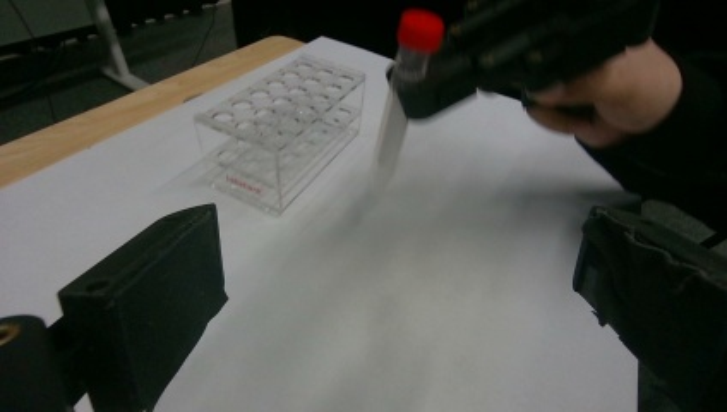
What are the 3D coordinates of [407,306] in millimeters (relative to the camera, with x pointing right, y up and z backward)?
(32, -74, -275)

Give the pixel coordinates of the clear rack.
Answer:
[280,129]

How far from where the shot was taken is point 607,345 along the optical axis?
26.4 cm

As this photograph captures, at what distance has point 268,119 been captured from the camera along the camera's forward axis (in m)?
0.31

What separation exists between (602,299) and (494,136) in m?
0.40

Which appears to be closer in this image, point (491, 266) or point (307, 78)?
point (491, 266)

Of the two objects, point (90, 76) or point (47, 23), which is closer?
point (47, 23)

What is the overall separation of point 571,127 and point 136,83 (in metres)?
1.79

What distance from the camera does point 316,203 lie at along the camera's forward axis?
0.34m

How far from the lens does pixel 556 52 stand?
0.577 feet

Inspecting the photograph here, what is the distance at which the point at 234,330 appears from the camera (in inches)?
9.78

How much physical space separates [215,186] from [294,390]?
7.83 inches

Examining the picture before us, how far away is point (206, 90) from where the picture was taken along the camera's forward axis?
50.5cm

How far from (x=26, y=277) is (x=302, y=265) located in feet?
0.63

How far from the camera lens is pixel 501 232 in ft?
1.11

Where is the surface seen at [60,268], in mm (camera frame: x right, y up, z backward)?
(-220, -45, -268)

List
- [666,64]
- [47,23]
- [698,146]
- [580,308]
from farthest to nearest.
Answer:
[47,23] → [580,308] → [698,146] → [666,64]

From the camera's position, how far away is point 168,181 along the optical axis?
344 millimetres
